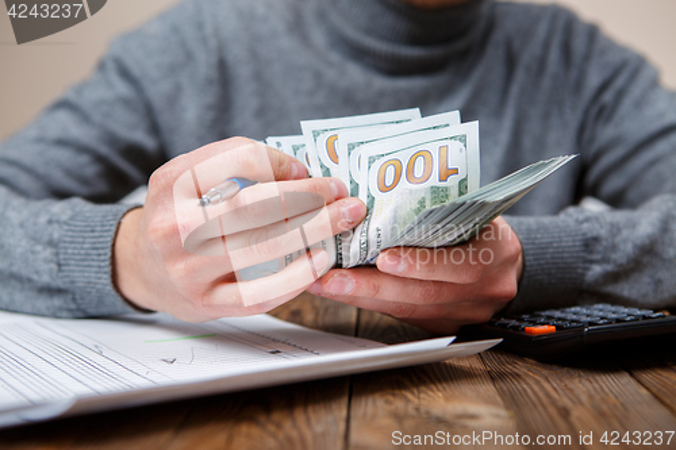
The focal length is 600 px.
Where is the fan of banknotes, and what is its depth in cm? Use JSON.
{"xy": [407, 179], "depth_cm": 33.2}
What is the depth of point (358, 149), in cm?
33.7
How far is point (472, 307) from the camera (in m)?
0.368
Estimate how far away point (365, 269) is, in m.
0.339
